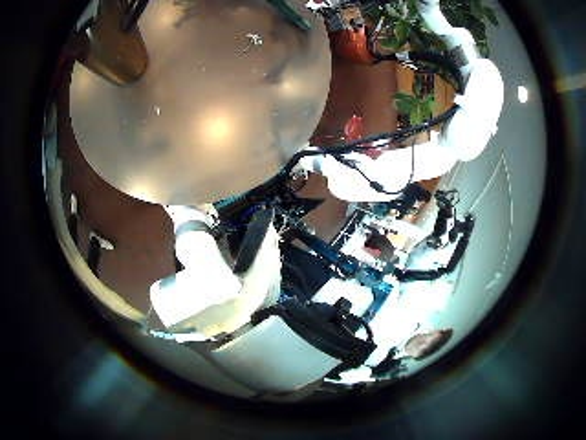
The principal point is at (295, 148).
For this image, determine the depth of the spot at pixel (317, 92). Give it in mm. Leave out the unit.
511
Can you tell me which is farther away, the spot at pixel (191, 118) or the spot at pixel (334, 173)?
spot at pixel (334, 173)
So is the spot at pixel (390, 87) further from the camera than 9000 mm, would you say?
No
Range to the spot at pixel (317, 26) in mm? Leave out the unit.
450
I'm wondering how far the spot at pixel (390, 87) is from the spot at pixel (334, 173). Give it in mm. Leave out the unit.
5136
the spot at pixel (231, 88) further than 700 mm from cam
No
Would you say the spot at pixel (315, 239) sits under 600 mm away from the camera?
No
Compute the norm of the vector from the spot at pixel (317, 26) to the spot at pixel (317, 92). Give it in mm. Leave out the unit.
296
